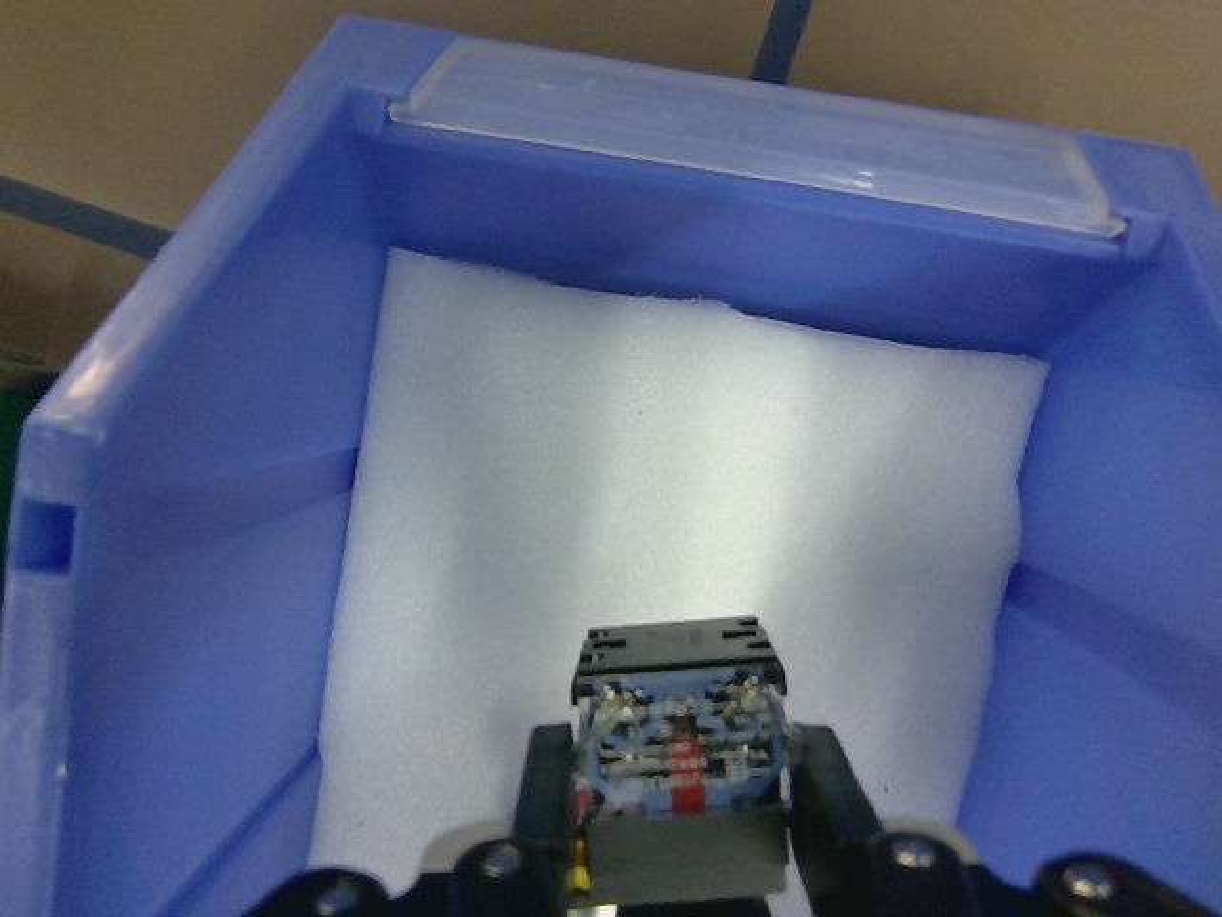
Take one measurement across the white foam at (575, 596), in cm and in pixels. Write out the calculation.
Physical span ≈ 17.1 cm
Edge pixels: (346, 561), (990, 661)
Span in the image = √((990 - 346)² + (661 - 561)²) = 652 px
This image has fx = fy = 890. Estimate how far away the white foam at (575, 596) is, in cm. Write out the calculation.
Depth = focal length · physical span / span in the image = 890 · 17.1 / 652 = 23.3 cm
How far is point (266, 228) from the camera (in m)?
0.163
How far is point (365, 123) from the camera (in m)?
0.190
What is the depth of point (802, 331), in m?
0.229
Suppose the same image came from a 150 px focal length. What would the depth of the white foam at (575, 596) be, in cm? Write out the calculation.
Depth = focal length · physical span / span in the image = 150 · 17.1 / 652 = 3.9 cm
